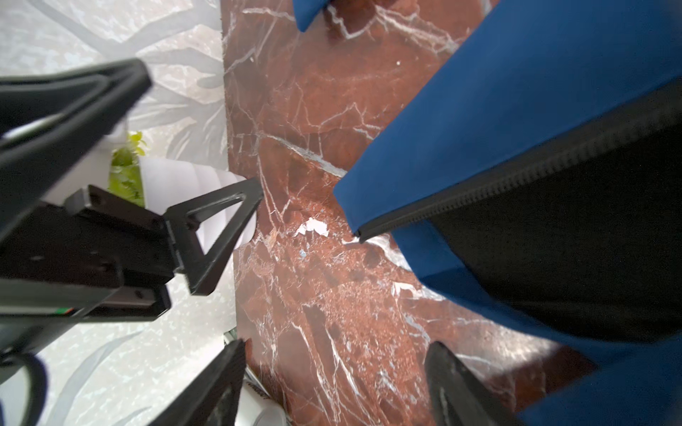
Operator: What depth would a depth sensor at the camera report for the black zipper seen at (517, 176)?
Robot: 7.0 cm.
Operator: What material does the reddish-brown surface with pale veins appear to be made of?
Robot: Marble or marble-like stone
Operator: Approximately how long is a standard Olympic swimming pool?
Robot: A standard Olympic swimming pool is 50 metres long.
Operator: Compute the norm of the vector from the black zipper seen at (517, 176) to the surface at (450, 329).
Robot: 10.0 cm.
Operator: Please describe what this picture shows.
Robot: The picture shows a blue and black fabric item with a zipper lying on a reddish-brown, white-veined surface, with black mechanical parts at the left and dark gripper fingers at the bottom edge.
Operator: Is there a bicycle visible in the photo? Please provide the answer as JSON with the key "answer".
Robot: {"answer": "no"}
